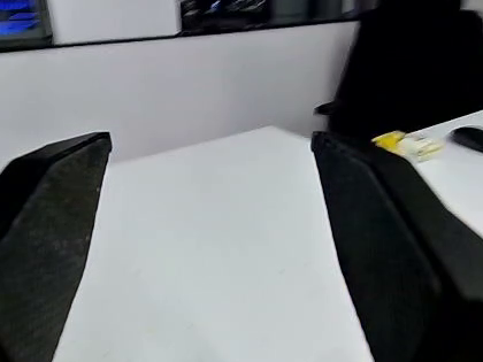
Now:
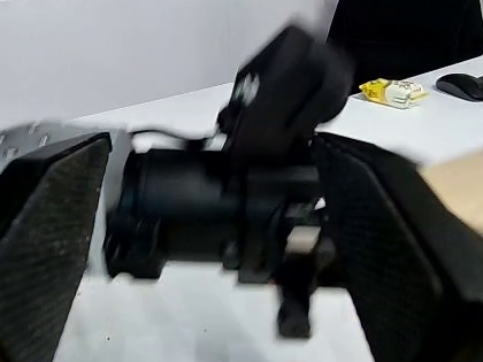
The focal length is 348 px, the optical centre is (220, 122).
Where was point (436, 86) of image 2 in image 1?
[451, 138]
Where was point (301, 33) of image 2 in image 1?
moved
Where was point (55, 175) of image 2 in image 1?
on the gripper
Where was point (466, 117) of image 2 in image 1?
[479, 172]
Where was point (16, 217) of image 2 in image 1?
on the gripper
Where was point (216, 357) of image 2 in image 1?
out of view
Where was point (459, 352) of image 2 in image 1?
on the gripper
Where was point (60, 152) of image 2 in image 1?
on the gripper
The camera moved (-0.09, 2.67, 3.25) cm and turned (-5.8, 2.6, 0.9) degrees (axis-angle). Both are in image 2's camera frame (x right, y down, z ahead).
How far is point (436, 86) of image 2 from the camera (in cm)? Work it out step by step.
Match in image 1: (451, 138)
Lens distortion: small
With the camera's turn undone = (451, 138) rotated by (5.8, -2.6, -0.9) degrees = (429, 99)
Parallax in y = 99 - 86 = 13 px
Pixels from centre = 99 - 122 = -23 px
Depth = (focal length * move down - pixels from centre * move ahead) / parallax = (348 * 2.67 - (-23) * 3.25) / 13 = (929.16 - (-74.75)) / 13 = 1003.91 / 13 = 77.2 cm
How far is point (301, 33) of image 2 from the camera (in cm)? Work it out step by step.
Match in image 1: it moved, so can't triangulate
Estimated depth: about 14.3 cm
